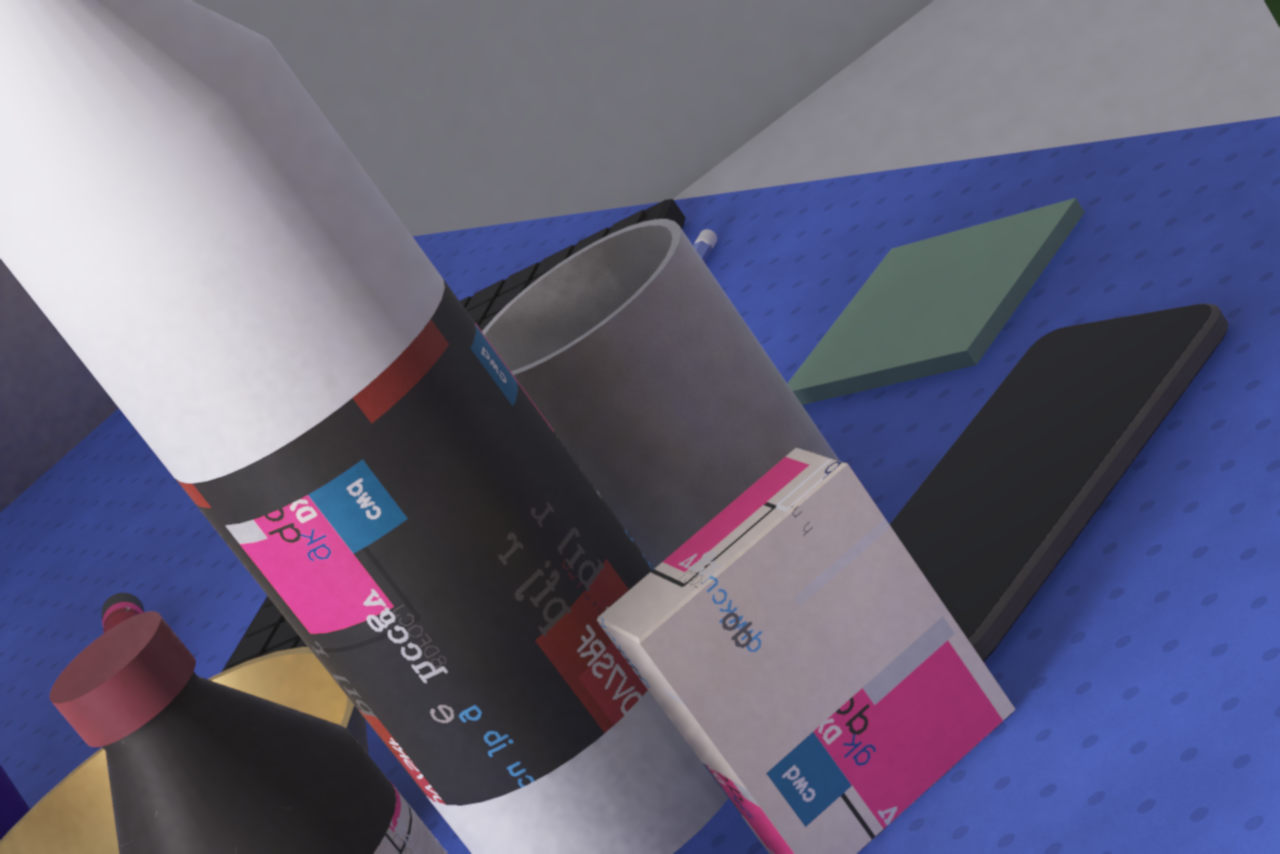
- Distance, the phone near [1047, 459] to the tile near [934, 304]?
- 15.7 cm
- How much more depth does the tile near [934, 304] have than the phone near [1047, 459]?
- 14.7 cm
- Answer this for the image: the spot at pixel [23, 806] closer to the camera than the spot at pixel [305, 247]? (yes/no)
- no
- Tell me how far into the scene the box near [808, 660] sits, measured from the camera.
- 68.3 cm
